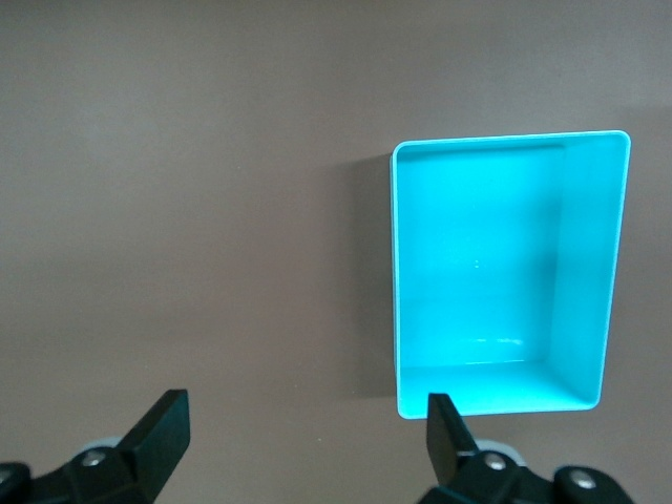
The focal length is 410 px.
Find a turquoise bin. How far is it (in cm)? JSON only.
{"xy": [507, 221], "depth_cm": 52.7}
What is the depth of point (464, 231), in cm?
53.1
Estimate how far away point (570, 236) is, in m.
0.506
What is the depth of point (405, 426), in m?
0.602
